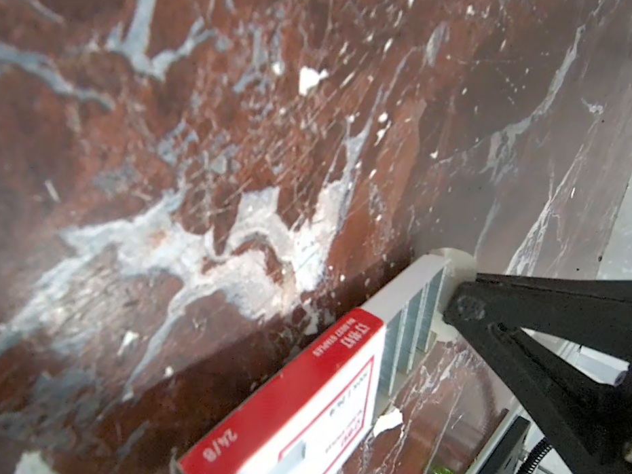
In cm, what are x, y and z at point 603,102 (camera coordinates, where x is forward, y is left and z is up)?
(30.6, -16.2, 7.2)

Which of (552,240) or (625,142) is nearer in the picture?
(552,240)

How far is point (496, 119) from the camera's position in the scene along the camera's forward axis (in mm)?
186

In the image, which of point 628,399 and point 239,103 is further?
point 628,399

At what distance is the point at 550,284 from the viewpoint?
16.5 centimetres

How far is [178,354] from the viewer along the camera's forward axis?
3.53 inches

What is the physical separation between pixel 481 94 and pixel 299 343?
10.2 cm

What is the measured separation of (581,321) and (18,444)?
15.1 cm

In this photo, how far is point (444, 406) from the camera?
253 millimetres

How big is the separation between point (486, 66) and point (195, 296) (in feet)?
0.41

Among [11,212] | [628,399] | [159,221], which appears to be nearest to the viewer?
[11,212]

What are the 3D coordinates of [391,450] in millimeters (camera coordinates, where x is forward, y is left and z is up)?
(211, -32, -90)

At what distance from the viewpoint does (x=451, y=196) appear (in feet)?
0.57

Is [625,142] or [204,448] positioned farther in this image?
[625,142]

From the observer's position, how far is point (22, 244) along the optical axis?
0.194 feet

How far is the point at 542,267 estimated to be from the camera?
0.33 meters

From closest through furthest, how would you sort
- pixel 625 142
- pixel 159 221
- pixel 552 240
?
pixel 159 221
pixel 552 240
pixel 625 142

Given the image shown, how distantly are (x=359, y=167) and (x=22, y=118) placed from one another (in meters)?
0.08

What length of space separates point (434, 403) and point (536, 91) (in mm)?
139

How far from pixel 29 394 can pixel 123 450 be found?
0.03m

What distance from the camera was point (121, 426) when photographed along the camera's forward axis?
8.3 cm

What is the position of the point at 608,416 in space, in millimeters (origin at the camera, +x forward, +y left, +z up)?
(172, -96, -57)

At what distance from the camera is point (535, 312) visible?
158mm
